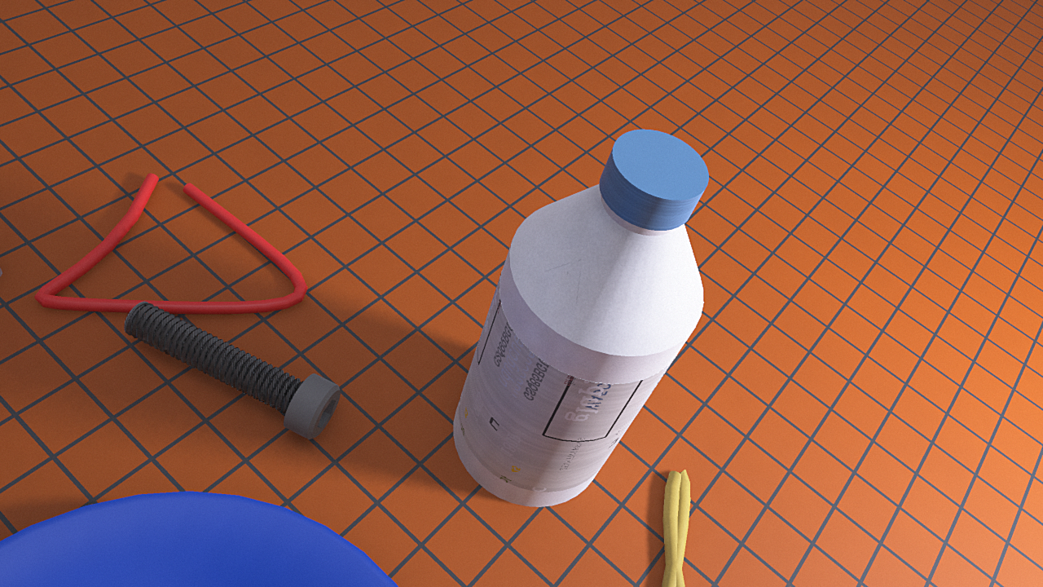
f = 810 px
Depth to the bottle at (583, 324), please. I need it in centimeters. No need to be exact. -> 25 cm
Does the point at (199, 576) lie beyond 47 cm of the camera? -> no
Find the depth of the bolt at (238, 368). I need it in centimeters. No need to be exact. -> 33 cm
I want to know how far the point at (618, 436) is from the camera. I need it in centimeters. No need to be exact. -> 31 cm
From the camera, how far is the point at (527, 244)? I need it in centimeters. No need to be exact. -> 27 cm
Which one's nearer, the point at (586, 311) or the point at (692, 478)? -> the point at (586, 311)
